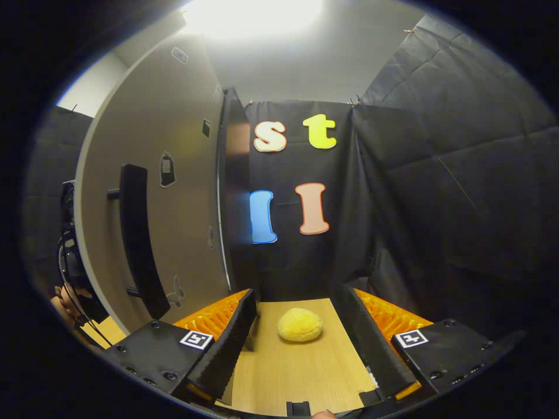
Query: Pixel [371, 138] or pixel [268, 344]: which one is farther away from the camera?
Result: pixel [371, 138]
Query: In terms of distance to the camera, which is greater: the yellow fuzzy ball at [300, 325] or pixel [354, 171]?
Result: pixel [354, 171]
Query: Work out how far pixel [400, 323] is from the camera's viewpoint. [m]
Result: roughly 0.069 m
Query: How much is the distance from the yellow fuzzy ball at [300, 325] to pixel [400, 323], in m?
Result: roughly 0.547 m
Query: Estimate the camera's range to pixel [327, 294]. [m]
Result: roughly 0.891 m
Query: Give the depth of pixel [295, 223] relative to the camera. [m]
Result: roughly 0.913 m
